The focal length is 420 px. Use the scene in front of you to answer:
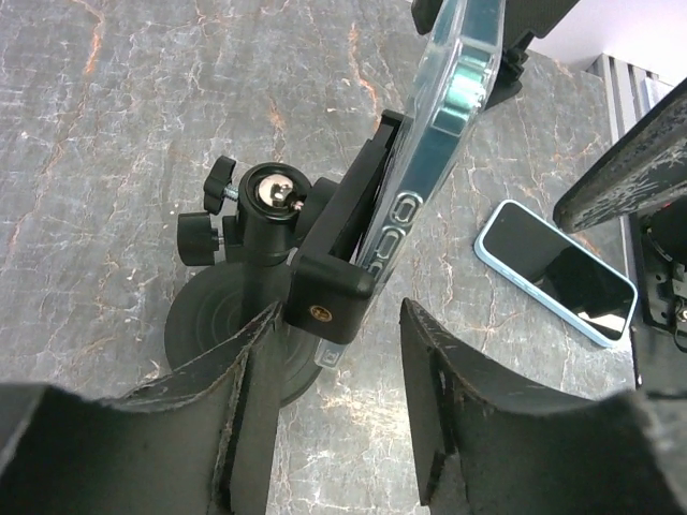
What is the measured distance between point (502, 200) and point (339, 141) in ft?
0.557

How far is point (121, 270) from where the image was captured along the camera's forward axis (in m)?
0.297

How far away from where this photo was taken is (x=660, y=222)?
16.17 inches

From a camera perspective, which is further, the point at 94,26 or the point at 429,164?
the point at 94,26

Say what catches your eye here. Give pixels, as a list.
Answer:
- clear case (444, 118)

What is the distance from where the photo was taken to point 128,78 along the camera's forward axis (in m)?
0.374

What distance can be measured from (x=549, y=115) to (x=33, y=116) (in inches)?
20.42

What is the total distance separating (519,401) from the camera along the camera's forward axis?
0.209 feet

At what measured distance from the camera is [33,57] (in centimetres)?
36.1

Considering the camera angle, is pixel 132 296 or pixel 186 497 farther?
pixel 132 296

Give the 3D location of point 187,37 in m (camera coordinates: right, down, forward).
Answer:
(-0.161, -0.221, 0.414)

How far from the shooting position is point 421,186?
99 millimetres

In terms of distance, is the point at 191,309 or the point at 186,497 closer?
the point at 186,497

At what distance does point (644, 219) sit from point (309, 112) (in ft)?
1.183

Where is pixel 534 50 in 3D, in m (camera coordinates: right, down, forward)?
(0.242, -0.273, 0.547)

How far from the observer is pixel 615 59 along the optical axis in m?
0.583

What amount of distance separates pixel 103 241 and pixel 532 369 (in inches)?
13.55

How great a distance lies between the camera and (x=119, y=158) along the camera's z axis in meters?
0.337
